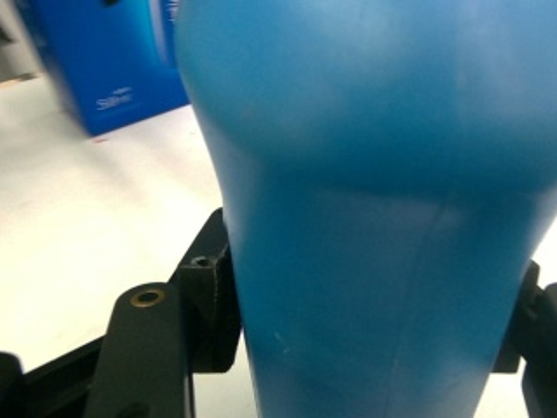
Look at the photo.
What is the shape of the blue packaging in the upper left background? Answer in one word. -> Box
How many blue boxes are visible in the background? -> Just one
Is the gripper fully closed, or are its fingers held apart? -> Open, fingers apart
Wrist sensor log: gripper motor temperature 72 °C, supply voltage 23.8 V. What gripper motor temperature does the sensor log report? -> The gripper motor temperature is 72 °C.
Say the depth of the spot located at x=406, y=218. Report lengths in cm. Reply in plain English. -> It's 4.2 centimeters away.
What's the depth of the spot at x=107, y=93 in this frame in cm? Reply in plain English. -> It's roughly 38.5 centimeters from the lens.
